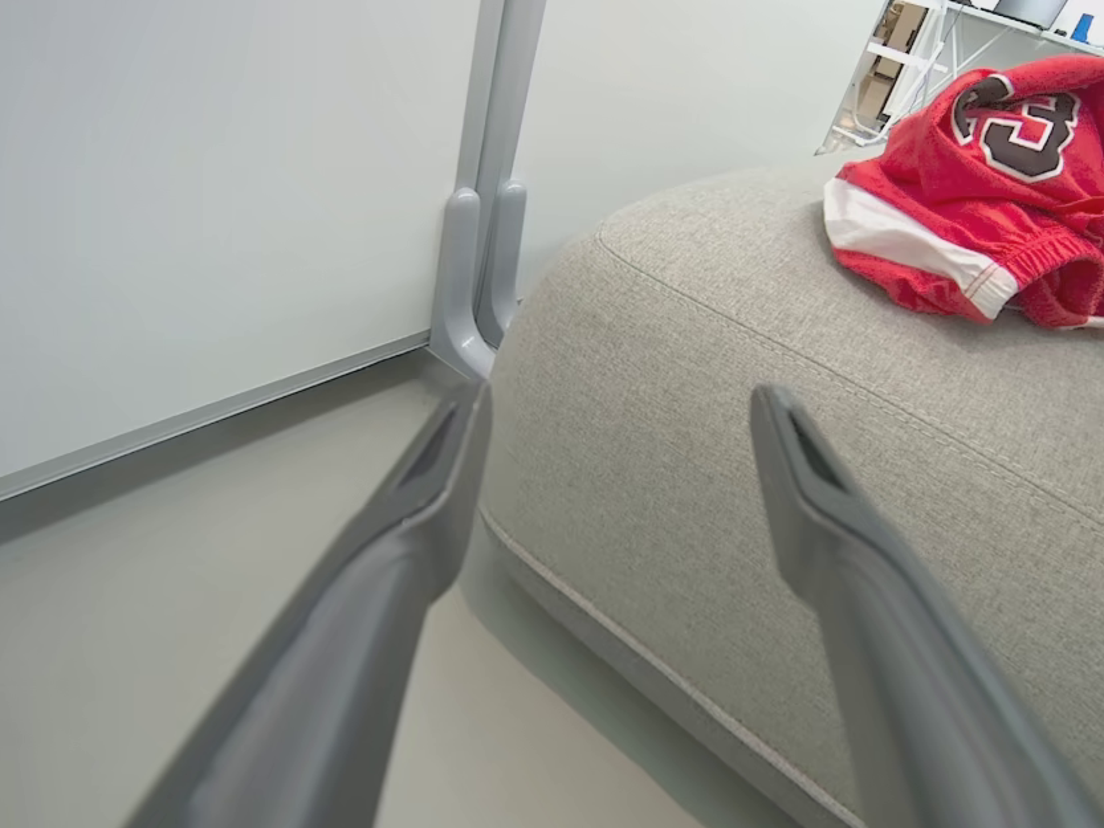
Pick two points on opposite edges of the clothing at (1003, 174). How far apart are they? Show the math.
True size ≈ 12.1 cm
Edges: (1003, 69), (1003, 309)
Size in pixels = 309 - 69 = 240 px
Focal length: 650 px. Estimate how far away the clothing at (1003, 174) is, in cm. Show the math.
Distance = focal length × true size / size in pixels = 650 × 12.1 / 240 = 32.8 cm
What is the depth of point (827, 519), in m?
0.078
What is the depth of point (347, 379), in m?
0.702
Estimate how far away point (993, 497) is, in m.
0.280
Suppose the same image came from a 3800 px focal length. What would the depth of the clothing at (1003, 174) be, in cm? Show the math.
Distance = focal length × true size / size in pixels = 3800 × 12.1 / 240 = 191.6 cm
